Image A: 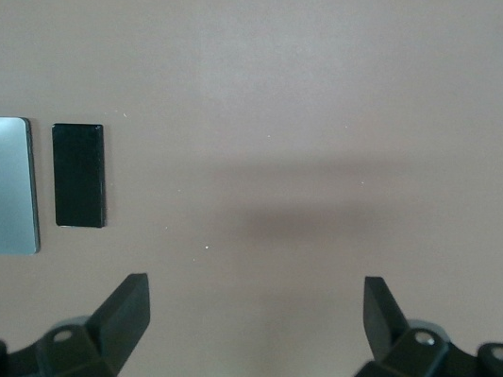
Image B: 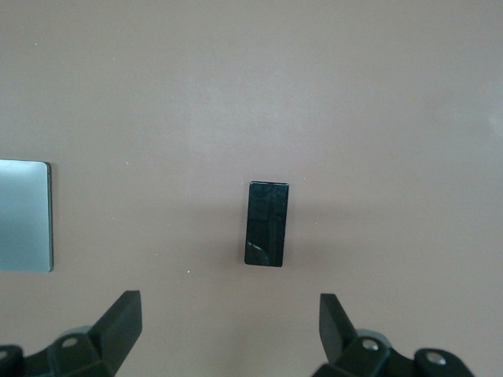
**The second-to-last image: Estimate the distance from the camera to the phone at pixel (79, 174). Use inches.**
21.3 inches

